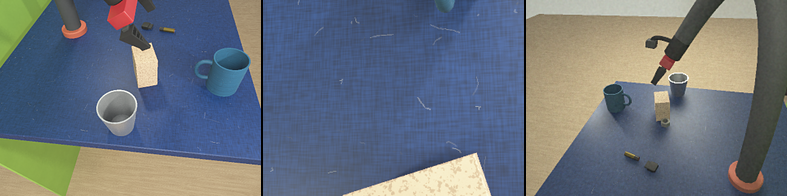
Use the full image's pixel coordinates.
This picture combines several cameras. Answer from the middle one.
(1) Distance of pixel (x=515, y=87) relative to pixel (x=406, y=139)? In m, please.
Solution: 0.087 m
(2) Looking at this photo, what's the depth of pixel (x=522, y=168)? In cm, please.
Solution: 24.6 cm
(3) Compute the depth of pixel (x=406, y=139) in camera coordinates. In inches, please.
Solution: 10.6 in
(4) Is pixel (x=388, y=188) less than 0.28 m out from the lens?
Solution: yes
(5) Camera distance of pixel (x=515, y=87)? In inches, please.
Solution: 10.0 in
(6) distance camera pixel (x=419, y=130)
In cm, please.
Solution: 26.7 cm
